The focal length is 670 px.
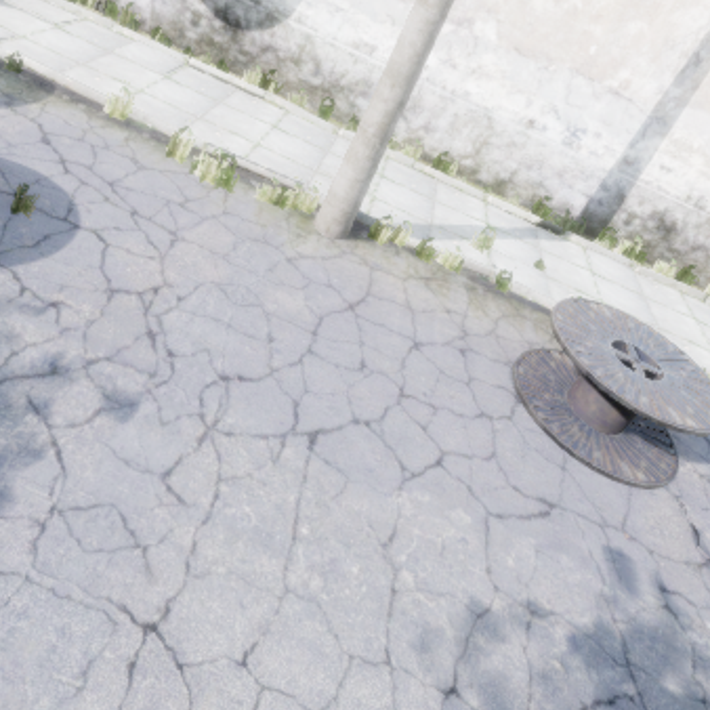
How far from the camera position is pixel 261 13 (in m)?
11.4

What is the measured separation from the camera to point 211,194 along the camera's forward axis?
8384 mm

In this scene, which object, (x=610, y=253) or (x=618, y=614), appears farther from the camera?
(x=610, y=253)

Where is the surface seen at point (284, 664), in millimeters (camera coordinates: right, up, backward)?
(-445, -1867, -4460)

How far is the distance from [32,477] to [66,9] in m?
10.1

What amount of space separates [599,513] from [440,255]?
4.11m

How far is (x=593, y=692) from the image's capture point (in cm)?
530

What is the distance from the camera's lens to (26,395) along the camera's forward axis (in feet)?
16.6

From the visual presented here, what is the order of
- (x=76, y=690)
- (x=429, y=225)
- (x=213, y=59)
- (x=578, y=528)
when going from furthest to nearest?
(x=213, y=59) → (x=429, y=225) → (x=578, y=528) → (x=76, y=690)

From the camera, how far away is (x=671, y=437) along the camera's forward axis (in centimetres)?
836

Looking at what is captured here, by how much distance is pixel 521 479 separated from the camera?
22.1ft

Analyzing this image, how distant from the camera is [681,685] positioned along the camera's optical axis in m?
5.69

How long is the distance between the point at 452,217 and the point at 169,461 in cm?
728

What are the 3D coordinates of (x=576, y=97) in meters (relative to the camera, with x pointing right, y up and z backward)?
(3.94, 4.62, -11.55)

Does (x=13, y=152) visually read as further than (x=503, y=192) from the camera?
No

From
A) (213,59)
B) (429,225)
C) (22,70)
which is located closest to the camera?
(22,70)

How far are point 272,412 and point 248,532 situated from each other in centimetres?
123

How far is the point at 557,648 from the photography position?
5.45 m

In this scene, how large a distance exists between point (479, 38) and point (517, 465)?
26.0ft

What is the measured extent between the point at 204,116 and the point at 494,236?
4.92m

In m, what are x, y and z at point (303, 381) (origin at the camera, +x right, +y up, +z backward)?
(-0.50, -0.21, -6.47)

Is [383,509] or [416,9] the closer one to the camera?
[383,509]

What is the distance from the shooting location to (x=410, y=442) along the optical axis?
6.47m
